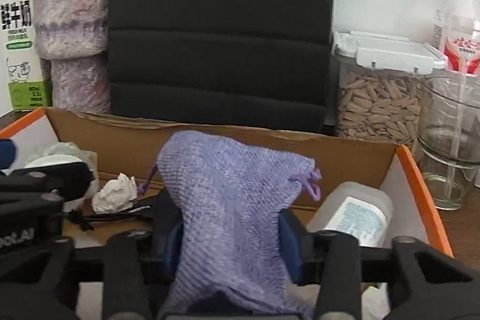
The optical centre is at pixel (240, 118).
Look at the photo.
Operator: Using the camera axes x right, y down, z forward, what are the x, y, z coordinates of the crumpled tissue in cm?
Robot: [-10.0, 5.1, 28.3]
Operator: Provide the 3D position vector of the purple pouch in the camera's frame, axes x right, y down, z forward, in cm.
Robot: [0.0, 2.3, 13.1]
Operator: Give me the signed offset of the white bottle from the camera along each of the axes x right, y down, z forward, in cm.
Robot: [6.6, 4.5, 18.8]
